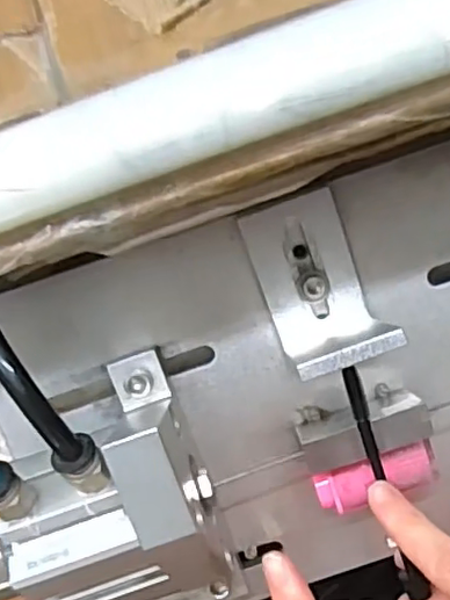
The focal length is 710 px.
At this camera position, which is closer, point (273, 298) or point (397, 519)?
point (397, 519)

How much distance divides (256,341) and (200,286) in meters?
0.032

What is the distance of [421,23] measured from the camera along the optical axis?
195mm

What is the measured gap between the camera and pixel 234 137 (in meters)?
0.199

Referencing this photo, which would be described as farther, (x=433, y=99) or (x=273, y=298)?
(x=273, y=298)

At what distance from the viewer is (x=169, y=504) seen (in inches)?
8.81

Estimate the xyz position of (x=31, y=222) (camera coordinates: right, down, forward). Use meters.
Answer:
(-0.054, -0.021, 0.212)

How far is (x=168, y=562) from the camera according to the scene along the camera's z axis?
23.7 centimetres

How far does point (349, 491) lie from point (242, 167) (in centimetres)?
13.4

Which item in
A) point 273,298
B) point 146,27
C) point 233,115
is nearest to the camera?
point 233,115

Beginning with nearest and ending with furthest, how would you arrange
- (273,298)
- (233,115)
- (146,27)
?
(233,115)
(146,27)
(273,298)

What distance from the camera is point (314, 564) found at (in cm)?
29.1

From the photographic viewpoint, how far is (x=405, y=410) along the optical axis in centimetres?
25.9

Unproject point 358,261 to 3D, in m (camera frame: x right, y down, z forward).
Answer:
(0.054, -0.014, 0.284)

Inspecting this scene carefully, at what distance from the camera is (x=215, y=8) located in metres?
0.219

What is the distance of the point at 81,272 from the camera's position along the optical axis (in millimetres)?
291

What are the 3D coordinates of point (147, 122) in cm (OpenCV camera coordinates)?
(-2.0, -4.5, 19.9)

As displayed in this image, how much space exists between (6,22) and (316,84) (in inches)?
3.81

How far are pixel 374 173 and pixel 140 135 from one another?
118 mm

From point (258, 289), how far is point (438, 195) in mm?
81

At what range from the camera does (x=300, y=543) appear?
0.292 m

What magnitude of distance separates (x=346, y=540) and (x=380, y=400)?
0.213 feet

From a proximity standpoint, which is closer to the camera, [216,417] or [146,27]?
[146,27]
